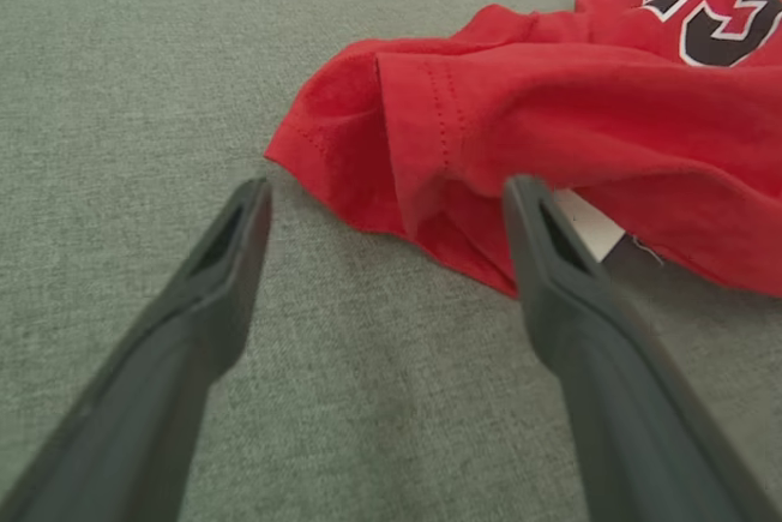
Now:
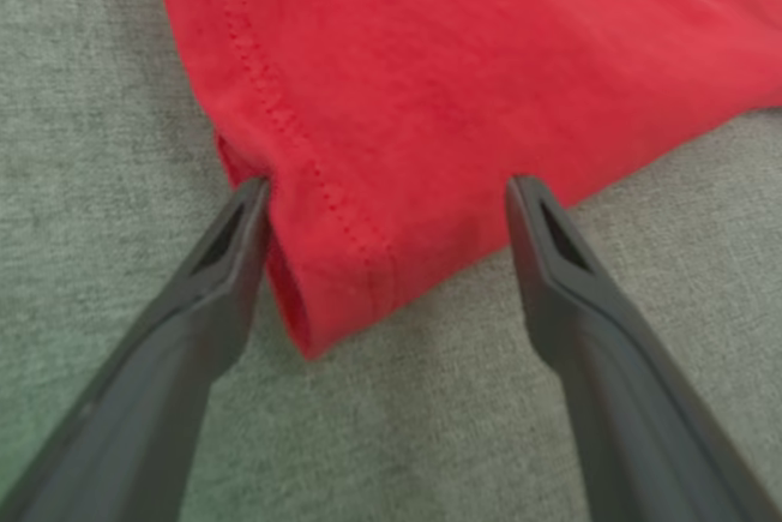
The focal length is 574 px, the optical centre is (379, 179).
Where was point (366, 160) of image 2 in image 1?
hidden
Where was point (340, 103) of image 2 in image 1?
hidden
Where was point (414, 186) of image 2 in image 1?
out of view
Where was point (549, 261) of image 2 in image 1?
on the gripper
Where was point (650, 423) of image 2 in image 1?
on the gripper
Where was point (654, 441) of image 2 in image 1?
on the gripper
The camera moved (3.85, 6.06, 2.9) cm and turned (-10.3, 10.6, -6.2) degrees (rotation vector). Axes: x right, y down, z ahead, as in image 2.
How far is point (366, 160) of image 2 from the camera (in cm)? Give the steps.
Match in image 1: hidden, so can't triangulate
Depth ~ 12.1 cm
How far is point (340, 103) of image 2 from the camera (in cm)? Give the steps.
Match in image 1: hidden, so can't triangulate
Depth ~ 12.5 cm
